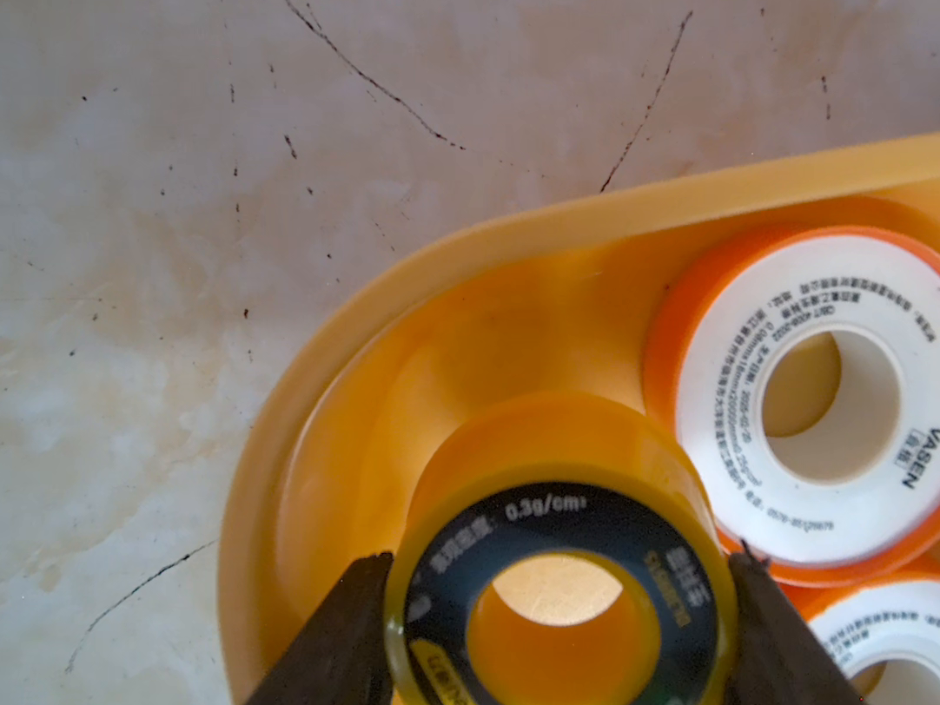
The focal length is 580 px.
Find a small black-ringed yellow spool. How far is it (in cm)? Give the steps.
Position in the image: (559, 473)
Edges: (387, 587), (732, 587)
Apparent span = 732 - 387 = 345 px
Physical span ≈ 4.8 cm
Depth = focal length · physical span / apparent span = 580 · 4.8 / 345 = 8.1 cm
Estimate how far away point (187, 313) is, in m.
0.134
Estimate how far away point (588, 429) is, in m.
0.088
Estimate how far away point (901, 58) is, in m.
0.135
